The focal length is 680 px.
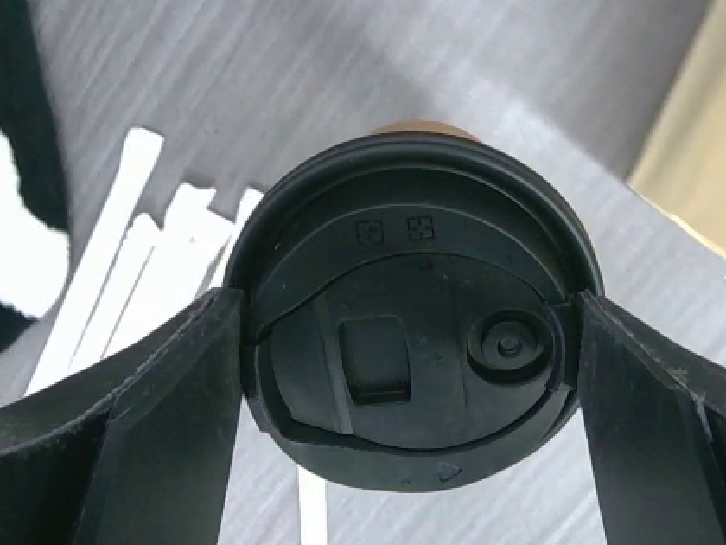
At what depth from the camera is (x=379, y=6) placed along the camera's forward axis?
0.922 feet

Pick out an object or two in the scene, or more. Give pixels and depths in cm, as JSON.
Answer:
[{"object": "takeout coffee", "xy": [412, 322], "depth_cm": 14.1}]

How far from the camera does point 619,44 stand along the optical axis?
0.283 metres

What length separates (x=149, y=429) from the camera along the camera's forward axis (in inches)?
3.79

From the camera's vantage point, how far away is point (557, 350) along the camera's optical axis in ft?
0.463

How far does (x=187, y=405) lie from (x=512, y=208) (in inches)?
2.79

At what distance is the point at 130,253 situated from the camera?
32.0 cm

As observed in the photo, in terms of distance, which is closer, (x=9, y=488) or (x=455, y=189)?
(x=9, y=488)

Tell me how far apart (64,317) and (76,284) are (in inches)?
0.72

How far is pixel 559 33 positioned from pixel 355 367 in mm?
203

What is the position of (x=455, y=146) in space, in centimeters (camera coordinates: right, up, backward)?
(1.9, 2.5, -13.4)

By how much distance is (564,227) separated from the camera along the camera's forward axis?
0.137 meters

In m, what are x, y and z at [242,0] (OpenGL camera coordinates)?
(-0.050, 0.114, -0.282)

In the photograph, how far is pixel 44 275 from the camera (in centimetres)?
31.2

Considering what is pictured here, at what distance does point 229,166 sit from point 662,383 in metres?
0.247

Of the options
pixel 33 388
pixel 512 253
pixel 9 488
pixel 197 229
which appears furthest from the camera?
pixel 33 388

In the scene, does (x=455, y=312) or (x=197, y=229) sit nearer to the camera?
(x=455, y=312)

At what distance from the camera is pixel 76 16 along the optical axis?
286mm
